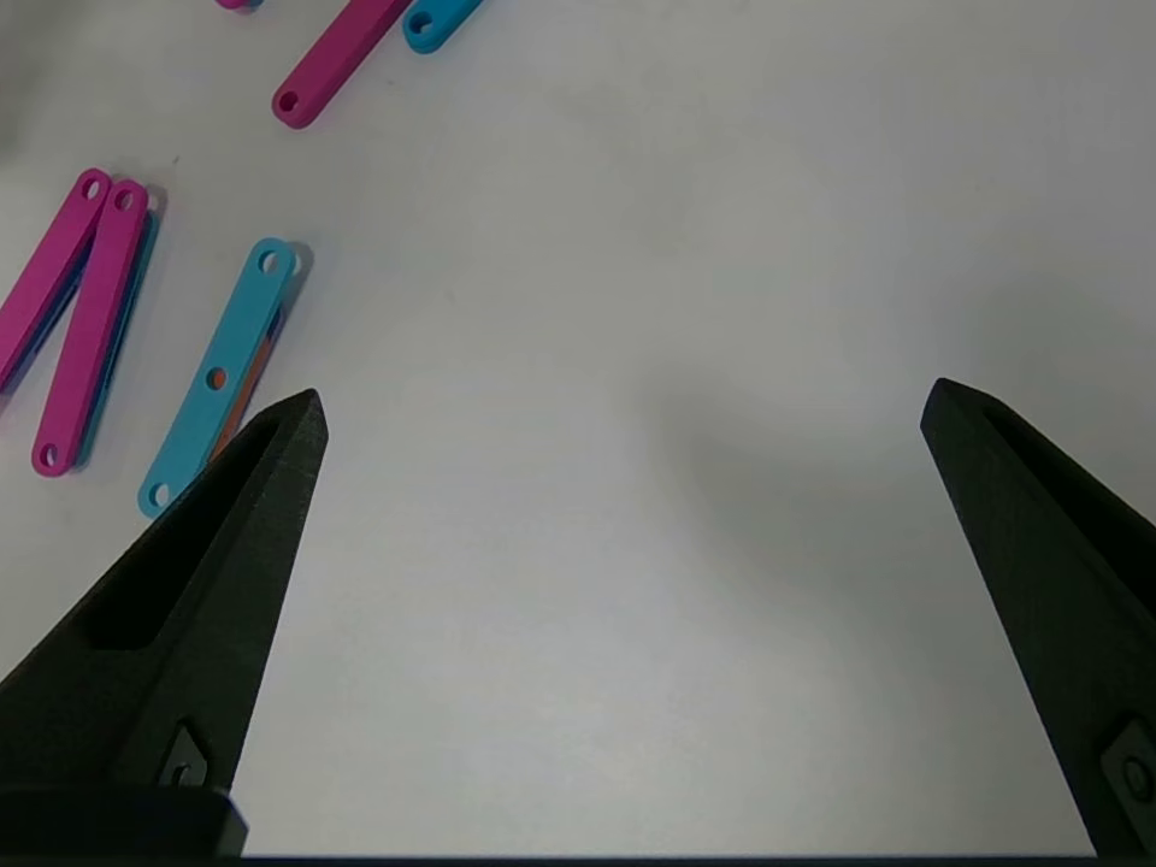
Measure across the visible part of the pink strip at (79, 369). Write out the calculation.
Physical size: about 12.8 cm
Endpoints: (49, 475), (134, 182)
Apparent size = sqrt((134 - 49)^2 + (475 - 182)^2) = 305 px
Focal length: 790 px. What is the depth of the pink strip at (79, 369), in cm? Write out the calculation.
Distance from the camera = focal length * physical size / apparent size = 790 * 12.8 / 305 = 33.2 cm
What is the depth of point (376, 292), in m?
0.304
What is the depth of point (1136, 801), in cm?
7.6
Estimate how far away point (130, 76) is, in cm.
35.7
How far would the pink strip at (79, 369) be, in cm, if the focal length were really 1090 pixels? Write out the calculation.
Distance from the camera = focal length * physical size / apparent size = 1090 * 12.8 / 305 = 45.7 cm
